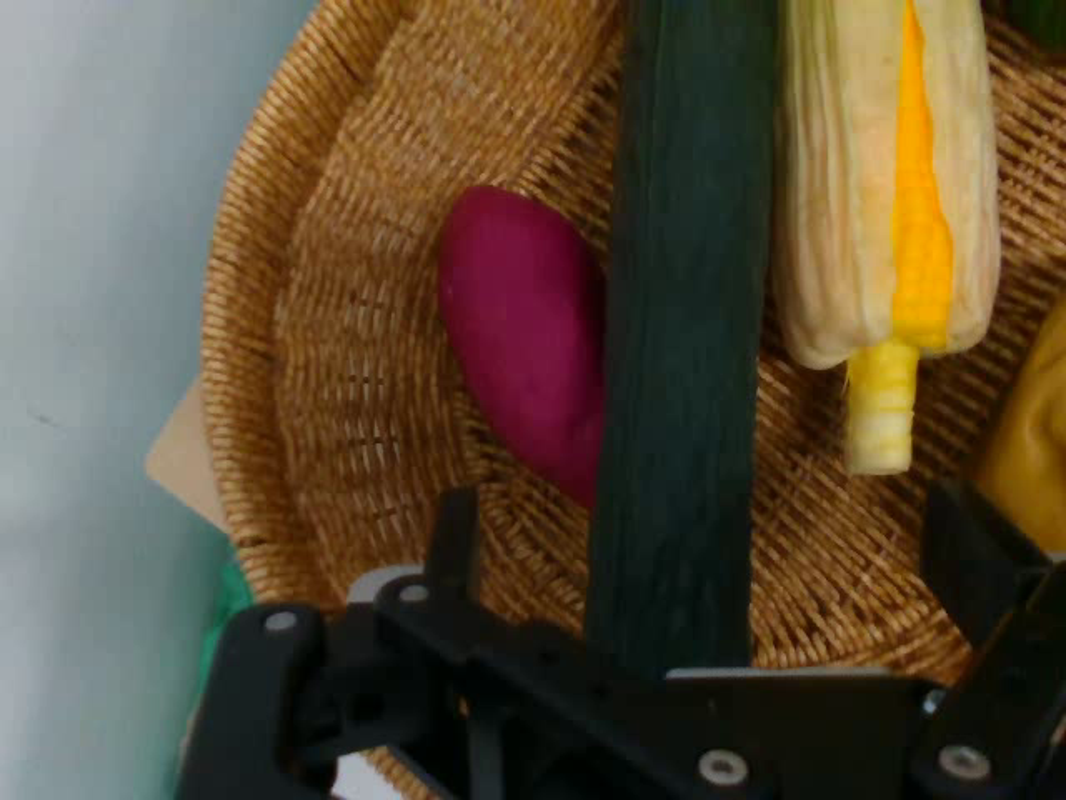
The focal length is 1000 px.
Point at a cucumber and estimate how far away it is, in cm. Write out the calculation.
Pixel: (683, 385)
Endpoints: (609, 332), (759, 338)
Span in the image = √((759 − 609)² + (338 − 332)²) = 150 px
Real span ≈ 3.5 cm
Distance = focal length × real span ÷ span in the image = 1000 × 3.5 ÷ 150 = 23.3 cm
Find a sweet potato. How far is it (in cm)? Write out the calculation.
Pixel: (525, 359)
Endpoints: (521, 195), (521, 459)
Span in the image = 459 − 195 = 264 px
Real span ≈ 7.1 cm
Distance = focal length × real span ÷ span in the image = 1000 × 7.1 ÷ 264 = 26.9 cm
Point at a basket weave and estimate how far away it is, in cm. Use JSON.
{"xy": [333, 365], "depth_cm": 29.0}
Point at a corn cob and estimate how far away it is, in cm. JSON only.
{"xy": [893, 217], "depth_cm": 23.7}
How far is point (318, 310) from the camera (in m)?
0.28
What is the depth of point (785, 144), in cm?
25.4
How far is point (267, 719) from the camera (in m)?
0.11
